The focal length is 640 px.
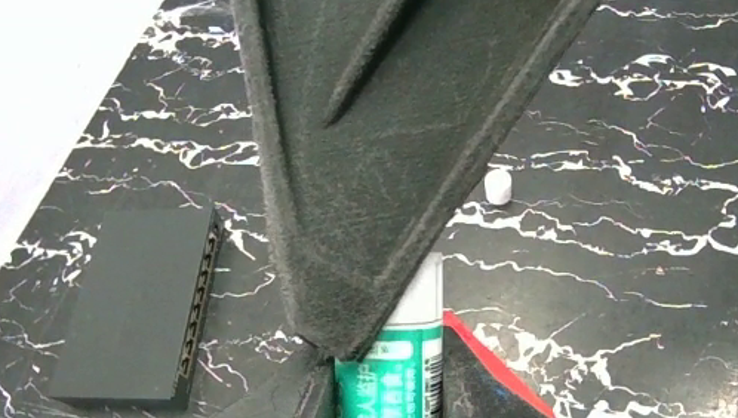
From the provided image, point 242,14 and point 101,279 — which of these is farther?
point 101,279

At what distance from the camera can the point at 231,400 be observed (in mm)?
462

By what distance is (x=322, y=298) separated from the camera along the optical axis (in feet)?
0.33

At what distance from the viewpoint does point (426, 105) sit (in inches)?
3.90

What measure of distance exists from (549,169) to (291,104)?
0.44 m

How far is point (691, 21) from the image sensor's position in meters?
0.56

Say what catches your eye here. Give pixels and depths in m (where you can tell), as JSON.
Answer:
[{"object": "dark ribbed block", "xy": [138, 304], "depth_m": 0.496}, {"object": "envelope", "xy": [504, 383]}]

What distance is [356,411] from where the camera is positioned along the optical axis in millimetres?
108

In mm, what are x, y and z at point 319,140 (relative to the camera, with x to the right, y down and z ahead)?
(-7, -10, 100)

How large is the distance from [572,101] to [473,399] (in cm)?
48.5

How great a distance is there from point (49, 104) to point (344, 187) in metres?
0.60

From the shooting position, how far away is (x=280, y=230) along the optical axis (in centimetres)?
10.2

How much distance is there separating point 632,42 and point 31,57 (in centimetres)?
53.4

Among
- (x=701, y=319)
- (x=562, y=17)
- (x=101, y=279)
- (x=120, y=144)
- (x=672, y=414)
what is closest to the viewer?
(x=562, y=17)

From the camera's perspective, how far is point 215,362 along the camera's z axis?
481 mm

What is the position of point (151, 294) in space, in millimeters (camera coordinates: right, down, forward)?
(-167, 67, 500)

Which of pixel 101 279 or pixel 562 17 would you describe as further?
pixel 101 279

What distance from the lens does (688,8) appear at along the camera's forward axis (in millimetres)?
565
